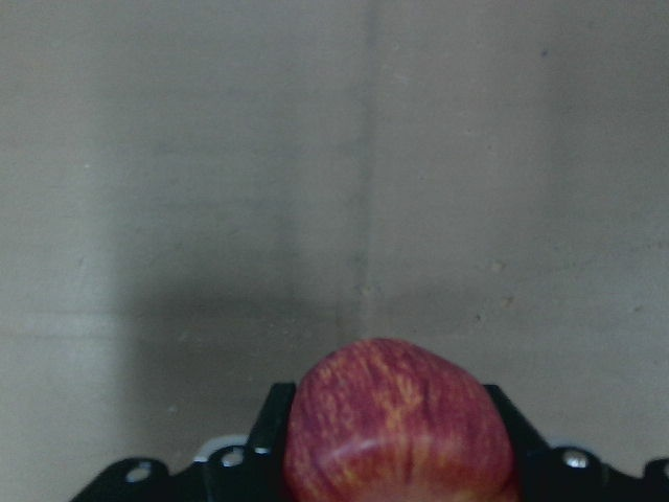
depth of the point at (571, 259)
Reply in plain English.
Close to 18.9 centimetres.
Along the viewing direction, how far away is the point at (254, 238)? Reply in plain English.
I'd estimate 19.1 centimetres.
Camera-to-point at (422, 365) range? Reply in plain English.
It's about 12.3 centimetres away.
How much distance separates the camera from the point at (602, 255)? Reply in plain English.
18.9 centimetres.
Depth of the point at (86, 290) minus depth of the point at (378, 340)? Reply in plain English.
6.2 centimetres, approximately.
